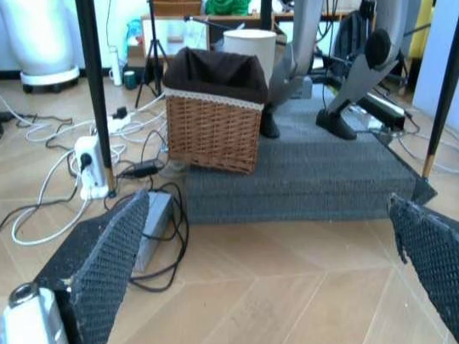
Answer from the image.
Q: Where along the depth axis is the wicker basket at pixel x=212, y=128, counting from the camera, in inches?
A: 34.0 inches.
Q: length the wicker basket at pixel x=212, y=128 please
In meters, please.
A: 0.281 meters.
